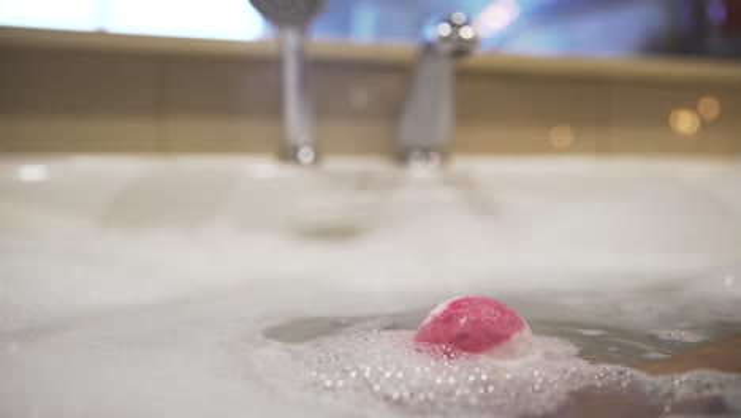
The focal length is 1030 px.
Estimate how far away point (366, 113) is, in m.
1.072
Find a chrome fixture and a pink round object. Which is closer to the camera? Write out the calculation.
Chrome fixture: at (434, 91), depth ≈ 100.5 cm
Pink round object: at (477, 328), depth ≈ 60.0 cm
Comparison: 60.0 < 100.5
Closer: pink round object
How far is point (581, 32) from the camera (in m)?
1.239
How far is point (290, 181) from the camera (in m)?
0.945
